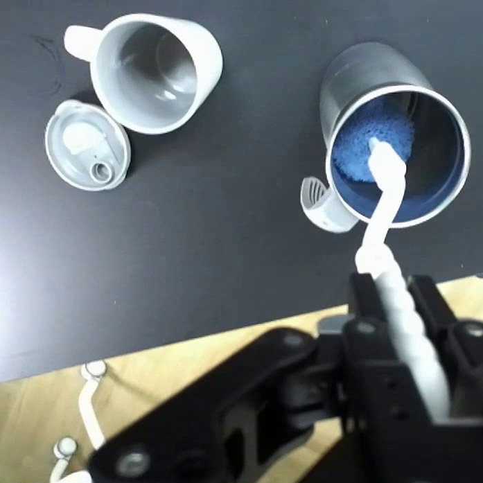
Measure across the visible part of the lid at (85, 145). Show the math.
Physical size: about 9.0 cm
Opposite edges: (45, 134), (130, 159)
Size in pixels = sqrt((130 - 45)^2 + (159 - 134)^2) = 89 px
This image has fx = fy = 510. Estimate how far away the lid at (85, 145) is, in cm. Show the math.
Depth = focal length * physical size / size in pixels = 510 * 9.0 / 89 = 51.6 cm
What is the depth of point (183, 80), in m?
0.502
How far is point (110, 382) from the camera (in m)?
1.708
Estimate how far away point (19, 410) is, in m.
1.759
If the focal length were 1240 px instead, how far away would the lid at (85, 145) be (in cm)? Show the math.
Depth = focal length * physical size / size in pixels = 1240 * 9.0 / 89 = 125.4 cm
